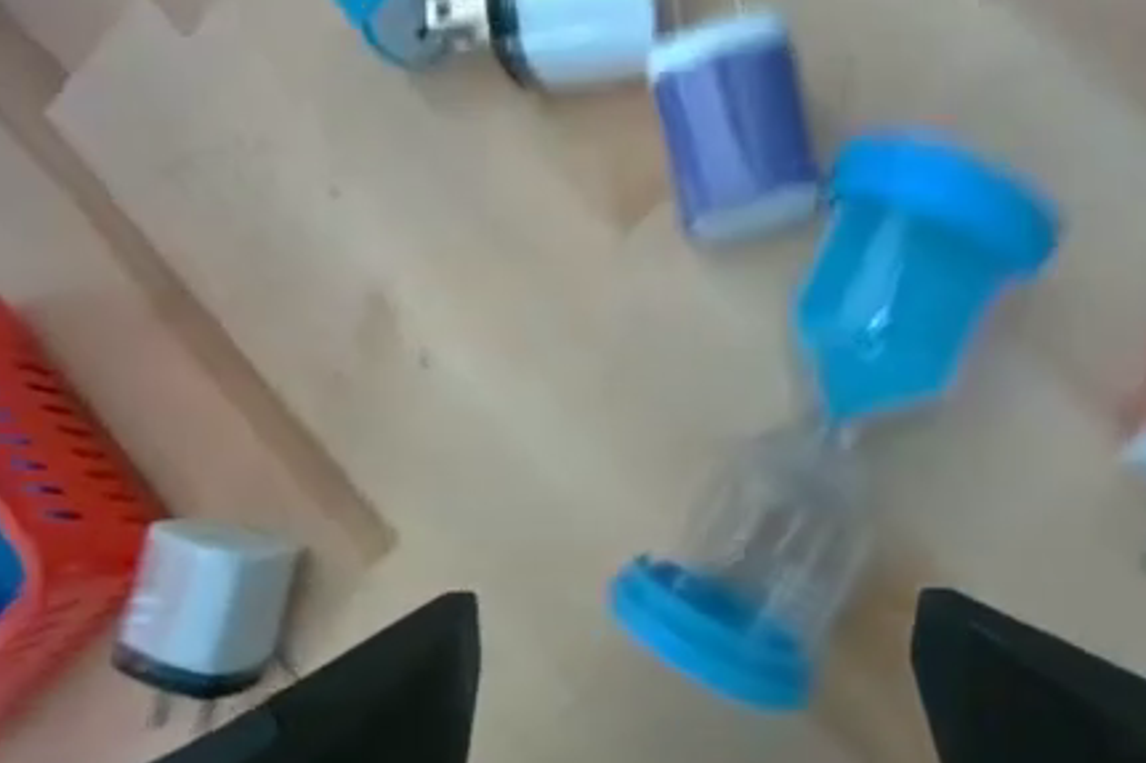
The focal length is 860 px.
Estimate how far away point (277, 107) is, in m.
0.216
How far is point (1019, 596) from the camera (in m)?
0.178
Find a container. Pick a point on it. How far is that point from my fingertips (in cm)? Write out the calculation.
Where the fingertips would meet: at (704, 623), depth ≈ 11.0 cm
Container: at (945, 229), depth ≈ 14.5 cm
Ahead = object depth − fingertip depth = 14.5 − 11.0 = 3.5 cm
Right of the fingertips ≈ 4.4 cm
Down from the fingertips ≈ -6.0 cm
Distance = √(ahead² + right² + down²) = √(3.5² + 4.4² + (-6.0)²) = 8.2 cm
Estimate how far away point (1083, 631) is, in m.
0.175
